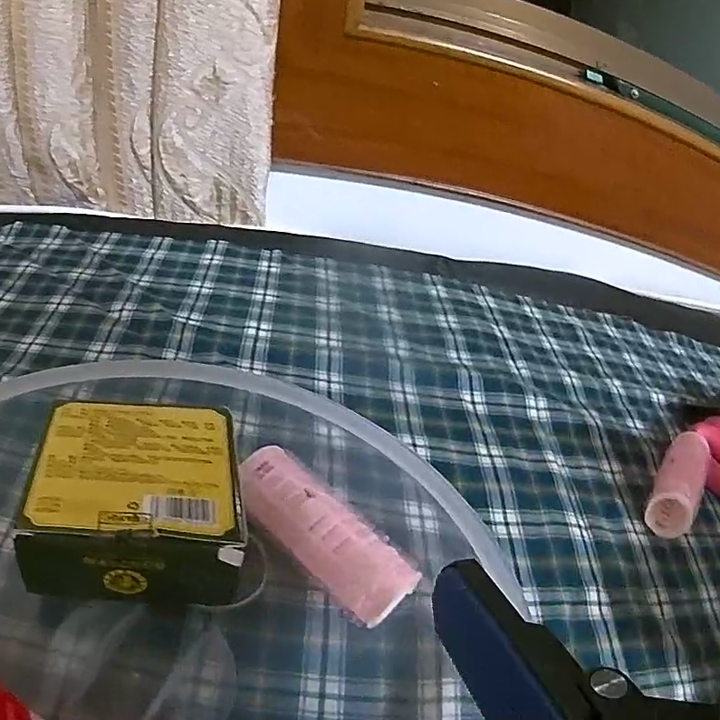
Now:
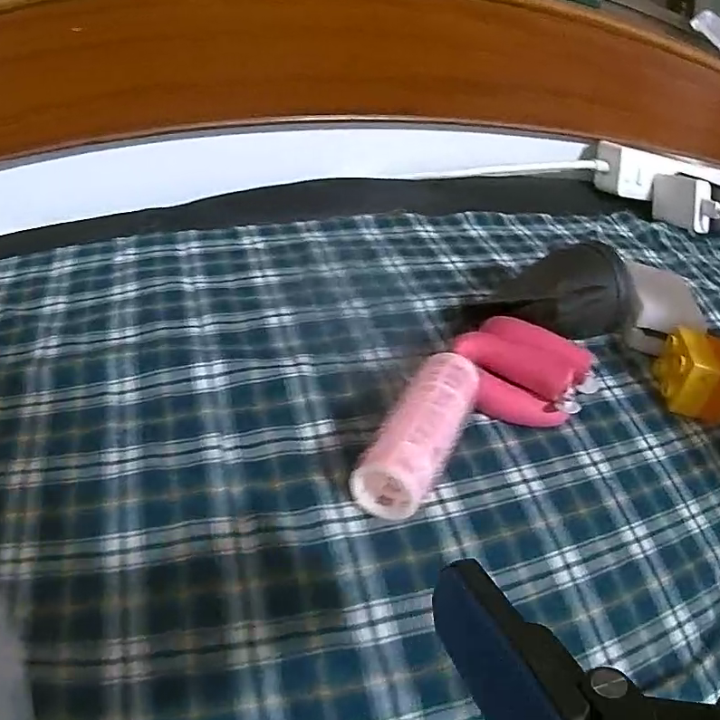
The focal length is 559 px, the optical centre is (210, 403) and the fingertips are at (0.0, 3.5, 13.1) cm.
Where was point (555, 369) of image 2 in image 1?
out of view
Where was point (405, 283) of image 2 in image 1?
[641, 376]
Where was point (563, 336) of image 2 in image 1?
out of view
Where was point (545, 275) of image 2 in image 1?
out of view
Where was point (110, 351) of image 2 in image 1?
[457, 367]
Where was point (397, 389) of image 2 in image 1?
[652, 453]
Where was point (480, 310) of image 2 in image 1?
[697, 409]
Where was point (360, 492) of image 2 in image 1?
[647, 514]
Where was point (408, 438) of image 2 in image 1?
[685, 481]
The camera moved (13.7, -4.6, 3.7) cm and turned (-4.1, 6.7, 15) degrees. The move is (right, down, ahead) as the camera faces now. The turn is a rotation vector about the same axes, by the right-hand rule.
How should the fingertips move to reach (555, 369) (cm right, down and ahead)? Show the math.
In image 1: out of view, so can't triangulate
Depth by eye ≈ 19.6 cm
Right of the camera ≈ 14.1 cm
Down from the camera ≈ -1.4 cm
From the fingertips = (right, down, depth) − fingertips = (14.1, -1.4, 19.6) − (0.0, 3.5, 13.1) = (14.1, -4.9, 6.5) cm
Between the fingers? no
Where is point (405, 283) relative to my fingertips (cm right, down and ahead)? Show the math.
In image 1: (641, 376)
Lens distortion: too large to triangulate
Depth by eye ≈ 29.2 cm
Right of the camera ≈ 10.8 cm
Down from the camera ≈ -6.7 cm
From the fingertips = (right, down, depth) − fingertips = (10.8, -6.7, 29.2) − (0.0, 3.5, 13.1) = (10.8, -10.2, 16.1) cm
Between the fingers? no
